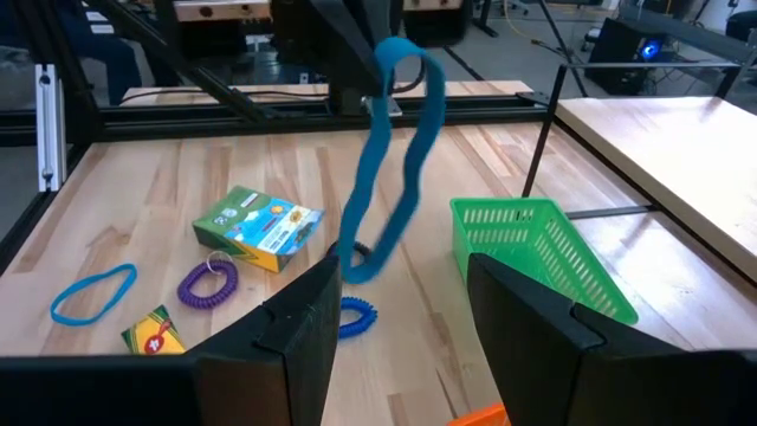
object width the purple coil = 51 millimeters
